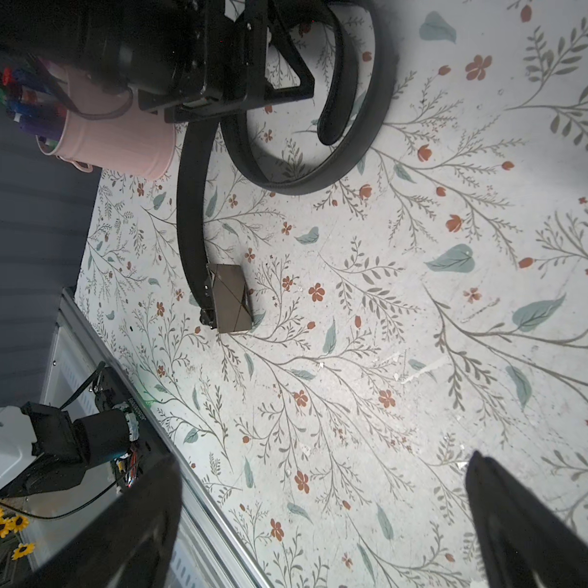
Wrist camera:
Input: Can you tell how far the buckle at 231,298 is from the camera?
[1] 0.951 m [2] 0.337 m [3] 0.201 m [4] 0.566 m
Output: 2
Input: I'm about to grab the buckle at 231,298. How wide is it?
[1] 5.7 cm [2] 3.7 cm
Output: 2
